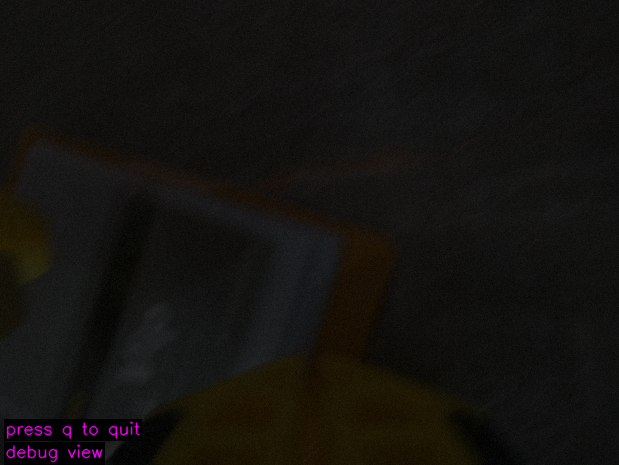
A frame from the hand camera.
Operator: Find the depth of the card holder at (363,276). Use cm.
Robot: 9.4cm from the camera.
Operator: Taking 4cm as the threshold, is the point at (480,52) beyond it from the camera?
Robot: yes
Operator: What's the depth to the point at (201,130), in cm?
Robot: The camera is 12.8cm from the point at (201,130).
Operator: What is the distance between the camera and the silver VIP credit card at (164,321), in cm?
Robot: Looks like 10.7cm.
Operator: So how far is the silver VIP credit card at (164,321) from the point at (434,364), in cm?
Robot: ~7.4cm
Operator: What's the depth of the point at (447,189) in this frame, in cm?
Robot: The camera is 9.3cm from the point at (447,189).
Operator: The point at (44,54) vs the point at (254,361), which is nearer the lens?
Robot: Going with the point at (254,361).
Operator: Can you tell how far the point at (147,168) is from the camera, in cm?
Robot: Somewhere near 13.2cm.
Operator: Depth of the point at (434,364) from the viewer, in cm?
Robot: Roughly 8.8cm.
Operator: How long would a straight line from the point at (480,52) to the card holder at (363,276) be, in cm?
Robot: Close to 6.4cm.
